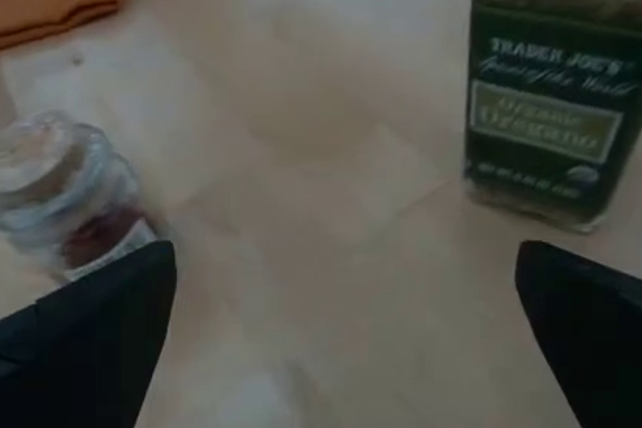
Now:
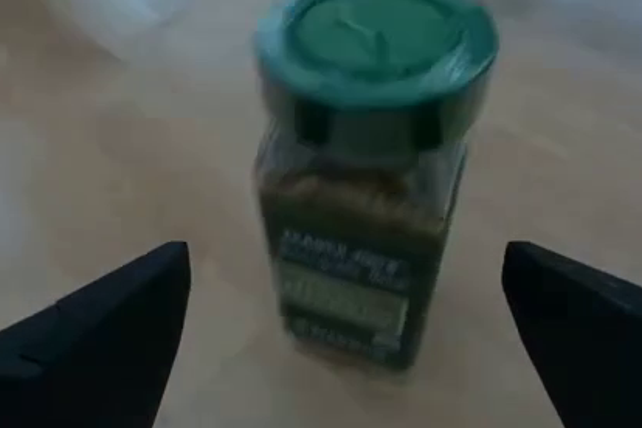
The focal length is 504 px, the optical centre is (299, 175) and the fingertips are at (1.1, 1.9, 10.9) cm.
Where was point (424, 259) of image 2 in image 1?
out of view
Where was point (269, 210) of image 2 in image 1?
[481, 14]
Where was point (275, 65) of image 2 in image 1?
out of view
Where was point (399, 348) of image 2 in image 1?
[596, 181]
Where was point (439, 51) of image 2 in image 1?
out of view
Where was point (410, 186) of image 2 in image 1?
out of view
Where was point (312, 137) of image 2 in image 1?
out of view
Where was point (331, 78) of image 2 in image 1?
out of view
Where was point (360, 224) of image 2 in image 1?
[587, 14]
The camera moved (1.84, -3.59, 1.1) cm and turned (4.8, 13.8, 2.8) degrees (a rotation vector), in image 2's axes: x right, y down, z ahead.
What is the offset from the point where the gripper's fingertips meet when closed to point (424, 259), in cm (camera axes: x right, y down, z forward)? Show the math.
In image 1: out of view, so can't triangulate
Depth ≈ 10.5 cm
Right of the camera = (x - centre x) · depth / focal length = (424 - 299) · 10.5 / 504 = 2.6 cm
Down from the camera = (y - centre y) · depth / focal length = (259 - 175) · 10.5 / 504 = 1.8 cm
Offset = (right, down, depth) - fingertips = (2.6, 1.8, 10.5) - (1.1, 1.9, 10.9) = (1.5, -0.1, -0.4) cm
Between the fingers? yes
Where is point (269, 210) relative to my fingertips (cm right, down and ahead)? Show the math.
In image 1: (481, 14)
Lens distortion: small
Without the rotation = (481, 14) rotated by (-4.8, -13.8, -2.8) degrees = (344, 61)
Shift in y = 61 - 210 = -149 px
Pixels from centre = 61 - 175 = -114 px
Depth = (focal length · move down - pixels from centre · move ahead) / shift = (504 · (-3.59) - (-114) · 1.1) / (-149) = (-1809.36 - (-125.4)) / (-149) = -1683.96 / (-149) = 11.3 cm
Right of the camera = (x - centre x) · depth / focal length = (269 - 299) · 11.3 / 504 = -0.7 cm
Down from the camera = (y - centre y) · depth / focal length = (210 - 175) · 11.3 / 504 = 0.8 cm
Offset = (right, down, depth) - fingertips = (-0.7, 0.8, 11.3) - (1.1, 1.9, 10.9) = (-1.8, -1.1, 0.4) cm
Between the fingers? maybe
